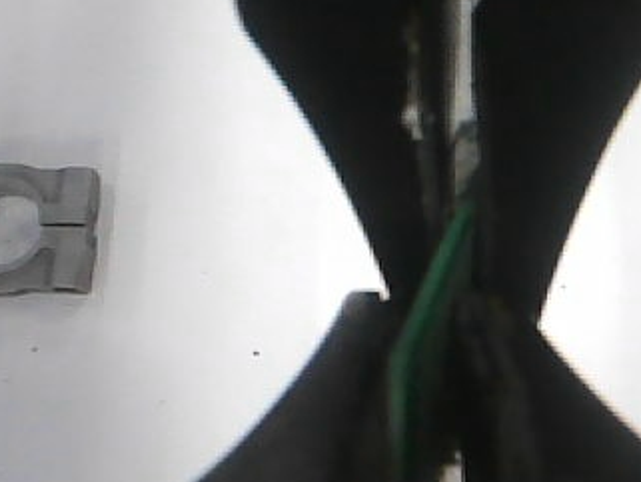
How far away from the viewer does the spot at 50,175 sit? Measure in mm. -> 314
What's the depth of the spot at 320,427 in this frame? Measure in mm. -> 84
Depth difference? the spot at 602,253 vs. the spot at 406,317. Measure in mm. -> 208
